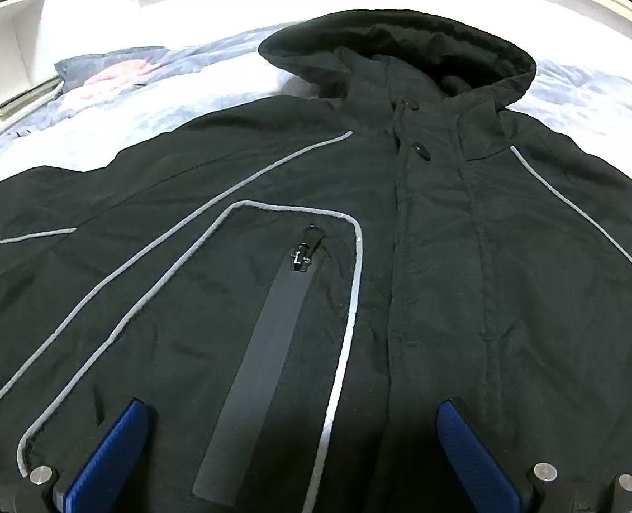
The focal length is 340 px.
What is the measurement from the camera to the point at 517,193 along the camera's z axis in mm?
174

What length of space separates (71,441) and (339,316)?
109 mm

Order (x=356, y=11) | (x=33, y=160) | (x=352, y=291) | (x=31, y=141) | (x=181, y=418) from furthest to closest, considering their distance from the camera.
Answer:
(x=31, y=141) > (x=33, y=160) > (x=356, y=11) > (x=352, y=291) > (x=181, y=418)

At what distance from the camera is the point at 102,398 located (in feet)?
0.321

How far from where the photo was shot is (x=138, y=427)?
8.6cm

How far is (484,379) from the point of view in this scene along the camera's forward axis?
0.099 meters

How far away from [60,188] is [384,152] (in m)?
0.244

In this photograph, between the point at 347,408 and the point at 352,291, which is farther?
the point at 352,291

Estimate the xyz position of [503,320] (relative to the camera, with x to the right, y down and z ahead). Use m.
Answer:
(0.072, 0.022, 0.116)

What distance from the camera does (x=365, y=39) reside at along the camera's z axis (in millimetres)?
312

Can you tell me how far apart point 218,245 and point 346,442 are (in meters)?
0.104

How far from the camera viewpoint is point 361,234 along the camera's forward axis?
0.514 feet

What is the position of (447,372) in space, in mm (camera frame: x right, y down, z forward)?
(44, 37, 102)

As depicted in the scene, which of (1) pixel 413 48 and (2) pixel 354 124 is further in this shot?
(1) pixel 413 48

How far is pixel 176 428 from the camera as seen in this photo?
3.66 inches

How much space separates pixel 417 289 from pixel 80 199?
21.9 cm

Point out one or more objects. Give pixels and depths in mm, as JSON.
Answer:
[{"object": "zipped chest pocket", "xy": [261, 367], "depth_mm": 110}, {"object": "black hooded jacket", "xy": [435, 288], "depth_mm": 129}]

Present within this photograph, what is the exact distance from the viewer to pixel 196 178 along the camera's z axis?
198 mm
